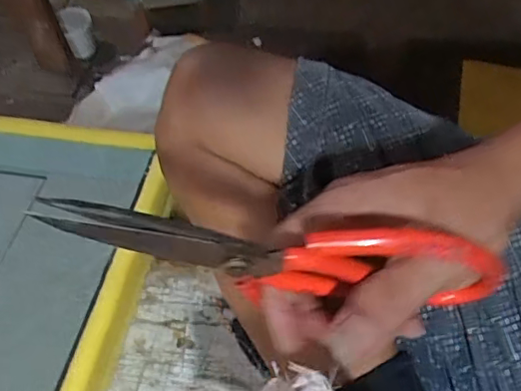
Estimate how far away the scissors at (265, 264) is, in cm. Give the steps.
Edge pixels: (38, 220), (501, 259)
Real span across the view ≈ 18.6 cm
Apparent span = √((501 - 38)² + (259 - 220)²) = 465 px
Focal length ≈ 560 px
Depth = focal length · real span / apparent span = 560 · 18.6 / 465 = 22.4 cm
